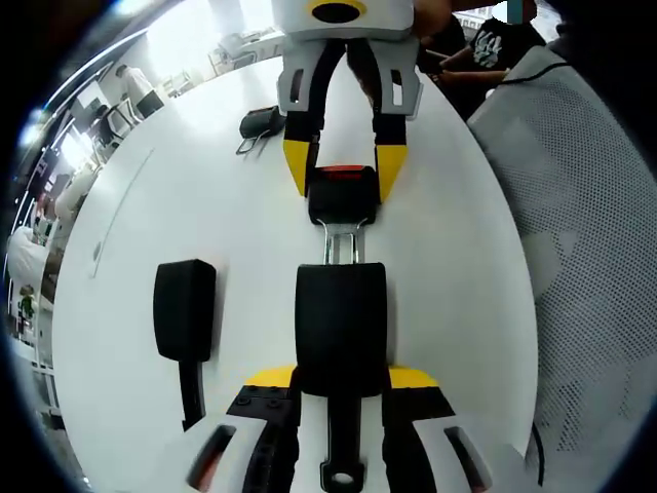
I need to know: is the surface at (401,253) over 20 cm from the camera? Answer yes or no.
no

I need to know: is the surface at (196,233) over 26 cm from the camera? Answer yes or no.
no

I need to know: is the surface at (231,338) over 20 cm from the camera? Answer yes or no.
no

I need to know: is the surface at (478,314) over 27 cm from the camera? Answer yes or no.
no

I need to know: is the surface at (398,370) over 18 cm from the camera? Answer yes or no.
no

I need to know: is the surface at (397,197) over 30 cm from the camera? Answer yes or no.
no

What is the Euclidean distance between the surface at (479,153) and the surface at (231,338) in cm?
Taking depth into account, the surface at (479,153) and the surface at (231,338) are 28.0 cm apart.

